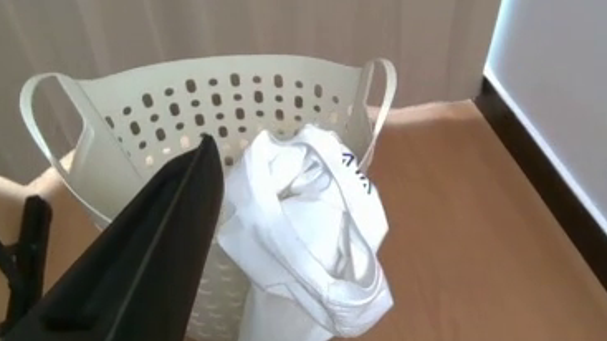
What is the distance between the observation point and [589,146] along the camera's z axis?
907 millimetres

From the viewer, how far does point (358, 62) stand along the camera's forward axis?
1.125 metres

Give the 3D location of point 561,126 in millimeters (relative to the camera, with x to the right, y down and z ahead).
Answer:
(503, -86, 981)

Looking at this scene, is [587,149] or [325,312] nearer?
[325,312]

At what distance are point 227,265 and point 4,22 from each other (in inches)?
25.79

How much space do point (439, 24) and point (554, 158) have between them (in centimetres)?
36.8

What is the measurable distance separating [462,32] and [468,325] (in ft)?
2.049

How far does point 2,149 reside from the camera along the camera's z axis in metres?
1.078

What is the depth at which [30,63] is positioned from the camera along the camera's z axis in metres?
1.030

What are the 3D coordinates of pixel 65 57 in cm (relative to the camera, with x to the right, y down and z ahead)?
(-41.9, -20.1, 101.3)

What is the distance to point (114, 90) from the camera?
2.674 ft

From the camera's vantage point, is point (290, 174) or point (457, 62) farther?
point (457, 62)

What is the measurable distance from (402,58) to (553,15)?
32.2cm

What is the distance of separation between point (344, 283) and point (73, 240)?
2.203ft

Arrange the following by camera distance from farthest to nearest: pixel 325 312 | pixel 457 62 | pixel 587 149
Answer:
pixel 457 62 > pixel 587 149 > pixel 325 312

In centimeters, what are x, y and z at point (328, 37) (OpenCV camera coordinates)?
(5.2, -26.4, 106.9)

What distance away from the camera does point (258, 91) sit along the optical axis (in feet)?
3.004

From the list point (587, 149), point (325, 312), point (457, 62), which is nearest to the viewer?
point (325, 312)

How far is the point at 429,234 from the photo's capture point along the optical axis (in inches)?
39.69

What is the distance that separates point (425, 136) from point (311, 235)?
2.376 feet

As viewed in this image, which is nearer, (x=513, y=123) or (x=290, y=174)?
(x=290, y=174)

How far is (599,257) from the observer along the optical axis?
91.5cm

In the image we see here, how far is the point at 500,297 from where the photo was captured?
0.895m
